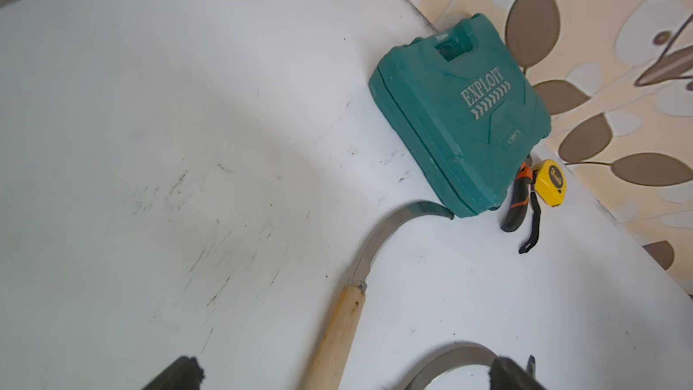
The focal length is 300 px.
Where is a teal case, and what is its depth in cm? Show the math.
Position in the image: (459, 102)
Edges: (417, 38), (512, 182)
Size in pixels = √((512 − 417)² + (182 − 38)²) = 173 px
Real size ≈ 18.2 cm
Distance = focal length × real size / size in pixels = 300 × 18.2 / 173 = 31.6 cm
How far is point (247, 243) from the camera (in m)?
0.228
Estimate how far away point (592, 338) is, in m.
0.416
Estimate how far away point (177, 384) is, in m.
0.083
